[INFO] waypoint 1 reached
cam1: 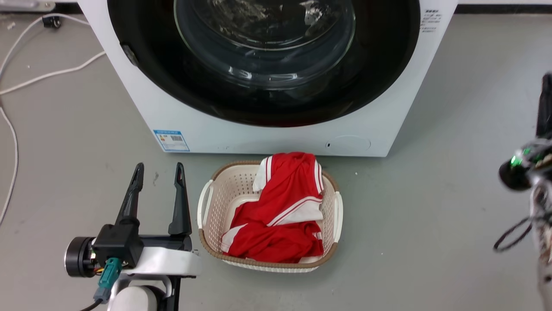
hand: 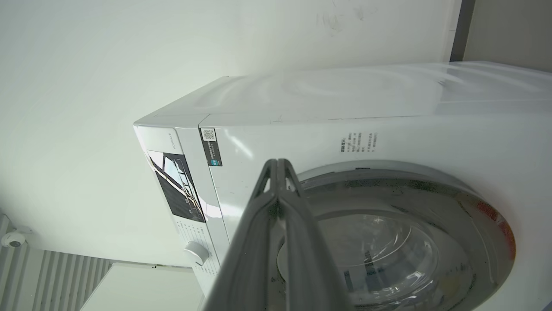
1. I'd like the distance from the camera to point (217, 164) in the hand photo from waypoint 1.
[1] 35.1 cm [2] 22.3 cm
1
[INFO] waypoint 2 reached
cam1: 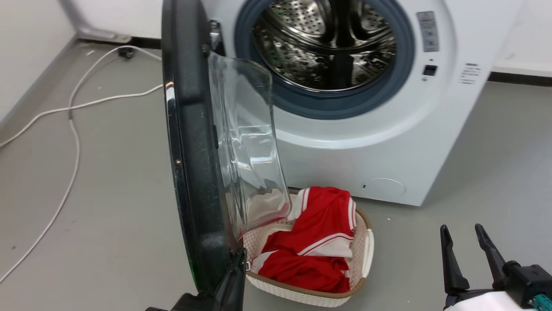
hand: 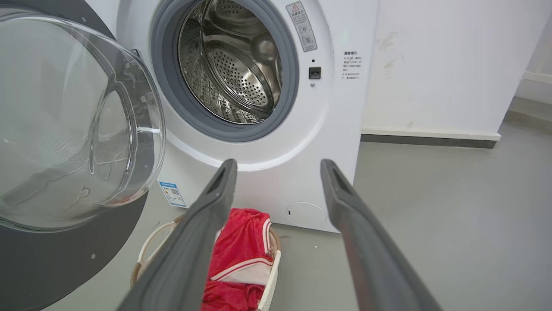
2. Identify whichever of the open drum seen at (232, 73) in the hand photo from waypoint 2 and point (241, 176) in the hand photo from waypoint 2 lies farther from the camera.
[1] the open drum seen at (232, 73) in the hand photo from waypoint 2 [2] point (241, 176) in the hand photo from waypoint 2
1
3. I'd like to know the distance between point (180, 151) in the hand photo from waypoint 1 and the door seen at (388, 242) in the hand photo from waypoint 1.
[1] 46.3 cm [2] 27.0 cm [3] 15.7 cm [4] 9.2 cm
1
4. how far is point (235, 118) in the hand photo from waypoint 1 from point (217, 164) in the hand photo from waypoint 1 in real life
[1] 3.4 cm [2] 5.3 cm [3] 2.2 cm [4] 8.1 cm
4
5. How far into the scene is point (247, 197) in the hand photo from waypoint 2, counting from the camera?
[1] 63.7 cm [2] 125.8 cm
1
